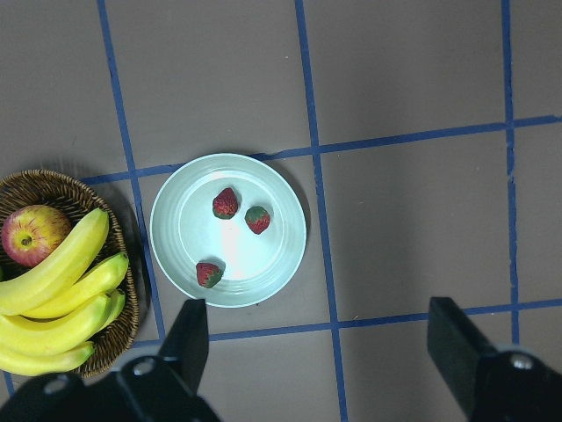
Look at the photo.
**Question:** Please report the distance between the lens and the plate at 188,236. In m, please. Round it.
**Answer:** 0.54 m.

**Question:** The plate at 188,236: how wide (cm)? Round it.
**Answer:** 20 cm.

